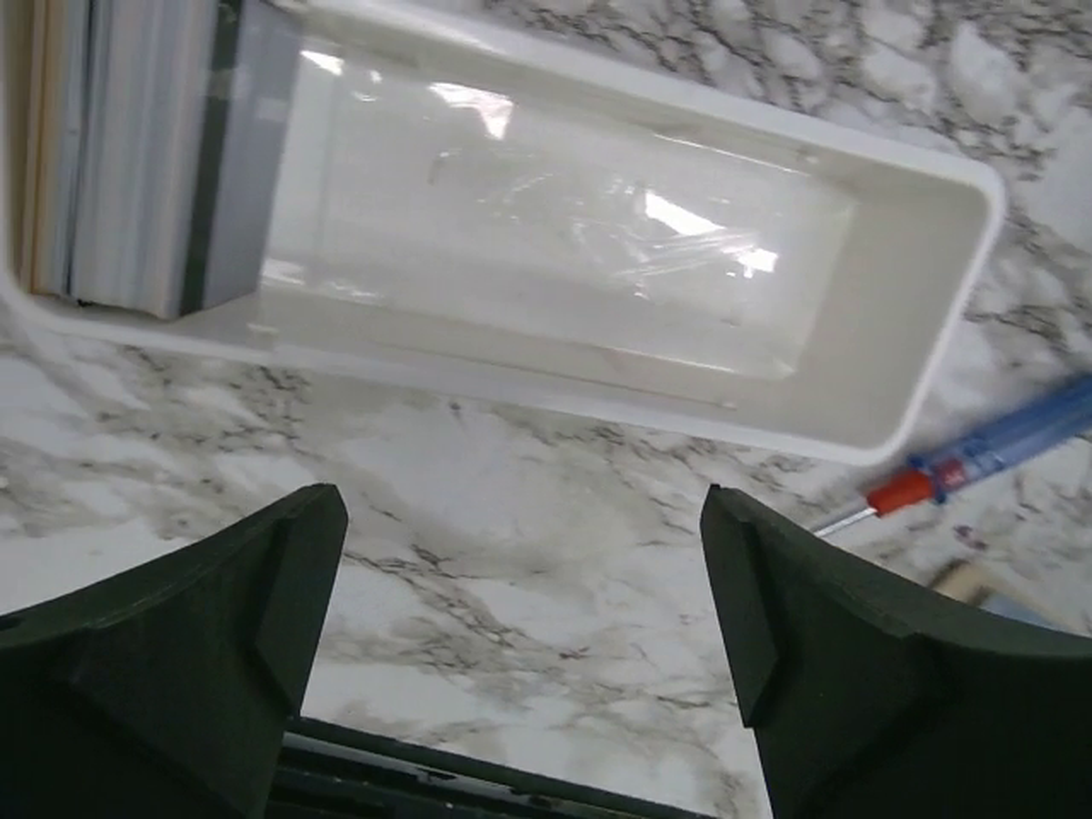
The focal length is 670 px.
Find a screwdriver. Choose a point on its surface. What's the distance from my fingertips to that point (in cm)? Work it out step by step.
Where the fingertips would meet: at (521, 502), depth ≈ 14.9 cm
Screwdriver: at (1060, 417), depth ≈ 29.2 cm
Ahead = object depth - fingertip depth = 29.2 - 14.9 = 14.3 cm
Right of the fingertips ≈ 23.1 cm
Down from the fingertips ≈ -1.9 cm
Total distance = √(ahead² + right² + down²) = √(14.3² + 23.1² + (-1.9)²) = 27.2 cm
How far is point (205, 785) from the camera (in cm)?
9.2
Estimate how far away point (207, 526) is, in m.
0.26
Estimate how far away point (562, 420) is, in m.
0.27
